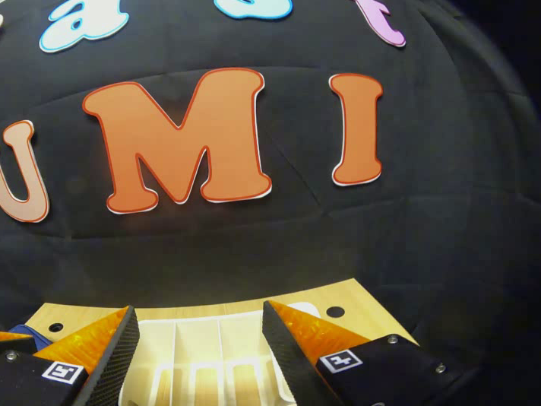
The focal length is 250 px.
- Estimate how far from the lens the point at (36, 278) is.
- 46.2 centimeters
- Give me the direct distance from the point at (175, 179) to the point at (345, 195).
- 39.3 centimeters
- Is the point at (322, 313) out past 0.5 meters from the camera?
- yes
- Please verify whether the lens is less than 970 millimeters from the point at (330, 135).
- yes
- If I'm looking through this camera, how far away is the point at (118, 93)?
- 34.7 centimeters
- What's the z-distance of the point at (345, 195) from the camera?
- 58.0 centimeters
